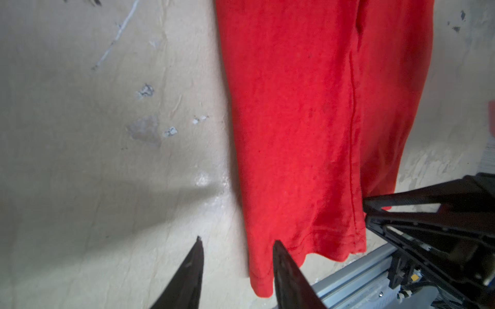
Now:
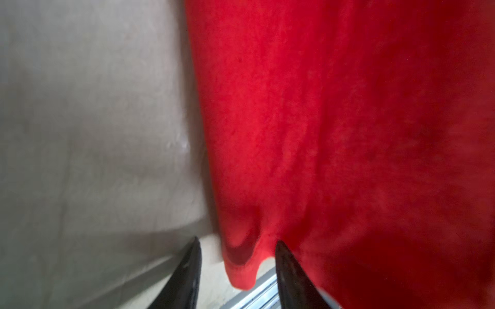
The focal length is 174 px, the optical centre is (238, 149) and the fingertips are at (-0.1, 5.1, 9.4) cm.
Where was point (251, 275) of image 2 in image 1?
[269, 283]
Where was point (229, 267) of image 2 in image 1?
[252, 280]
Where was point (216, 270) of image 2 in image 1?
[243, 283]
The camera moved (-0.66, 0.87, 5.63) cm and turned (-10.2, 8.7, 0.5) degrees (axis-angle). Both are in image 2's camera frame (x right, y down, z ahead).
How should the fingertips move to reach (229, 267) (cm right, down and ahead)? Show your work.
Same point in image 1: (252, 280)
Lens distortion: small, but non-square pixels can throw off triangulation
Estimated depth ≈ 10.2 cm
Right of the camera ≈ -0.5 cm
Down from the camera ≈ 6.5 cm
From the fingertips = (right, down, depth) − fingertips = (-0.5, 6.5, 10.2) − (-0.1, 5.1, 9.4) = (-0.4, 1.4, 0.8) cm
Between the fingers? maybe
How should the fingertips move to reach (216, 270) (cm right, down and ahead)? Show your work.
Same point in image 1: (243, 283)
Lens distortion: small
With the camera's turn undone = (243, 283) rotated by (10.2, -8.7, -0.5) degrees = (218, 240)
Shift in y = 240 − 270 = -30 px
Pixels from centre = 240 − 149 = 91 px
Depth = (focal length × move down − pixels from centre × move ahead) ÷ shift = (174 × 0.87 − 91 × 5.63) ÷ (-30) = (151.38 − 512.33) ÷ (-30) = -360.95 ÷ (-30) = 12.0 cm
Right of the camera ≈ -1.5 cm
Down from the camera ≈ 7.8 cm
From the fingertips = (right, down, depth) − fingertips = (-1.5, 7.8, 12.0) − (-0.1, 5.1, 9.4) = (-1.4, 2.7, 2.6) cm
Between the fingers? no
